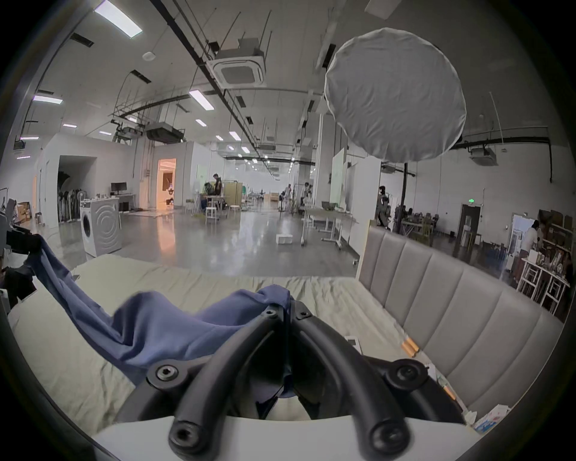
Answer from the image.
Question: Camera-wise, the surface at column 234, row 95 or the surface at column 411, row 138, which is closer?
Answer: the surface at column 411, row 138

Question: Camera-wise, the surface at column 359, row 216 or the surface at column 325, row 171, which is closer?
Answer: the surface at column 359, row 216

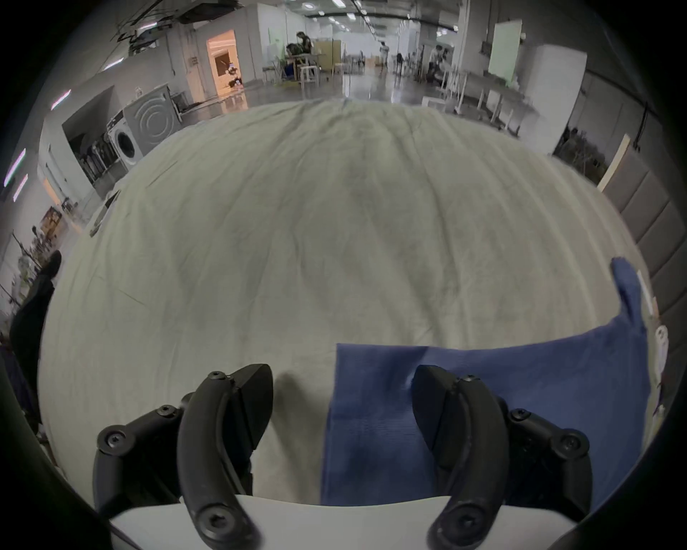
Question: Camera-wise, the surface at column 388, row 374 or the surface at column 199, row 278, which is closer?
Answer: the surface at column 388, row 374

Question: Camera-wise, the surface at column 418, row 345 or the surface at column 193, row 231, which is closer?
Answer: the surface at column 418, row 345

